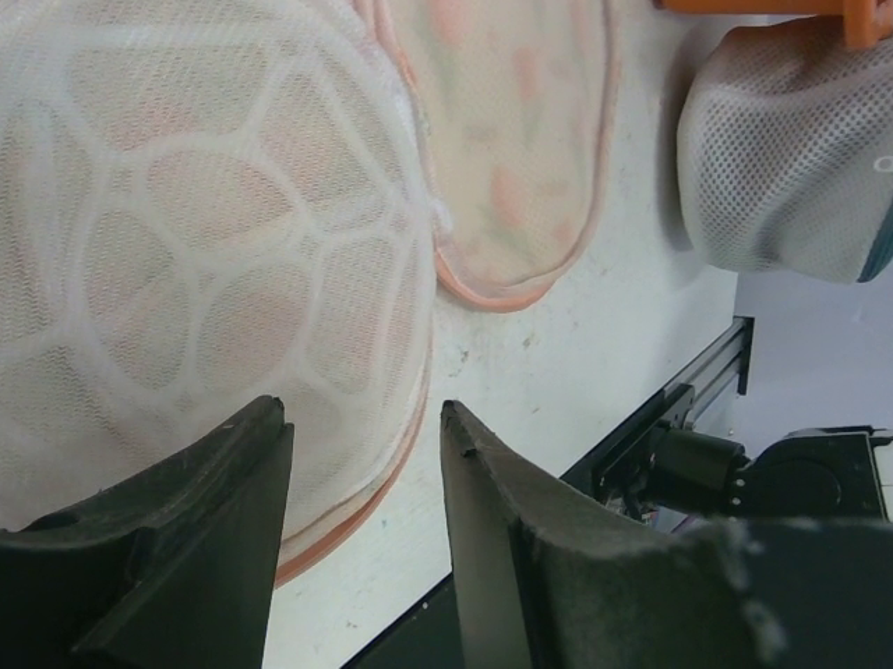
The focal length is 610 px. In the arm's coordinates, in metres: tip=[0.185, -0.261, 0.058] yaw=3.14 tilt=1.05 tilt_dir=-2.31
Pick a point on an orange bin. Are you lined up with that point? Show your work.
Orange bin: pixel (871, 27)
Going straight down, the gripper lands at: (259, 382)
Offset right in the picture: about 0.283 m
Offset up in the picture: about 0.139 m
Picture right, in the arm's axes = (cos(yaw), sin(yaw)) = (cos(3.14), sin(3.14)) = (-1.000, 0.002)
Picture up, in the arm's axes = (-sin(yaw), cos(yaw)) = (-0.002, -1.000)
Move = offset right * picture right + offset up * picture up = 0.283 * (-1.000, 0.002) + 0.139 * (-0.002, -1.000) = (-0.283, -0.138) m
New position = tip + move = (0.185, -0.261) + (-0.283, -0.138) = (-0.098, -0.399) m
Distance to move = sqrt((-0.283)^2 + (-0.138)^2) = 0.315 m
Lined up (within 0.02 m)? 0.315 >= 0.02, so no
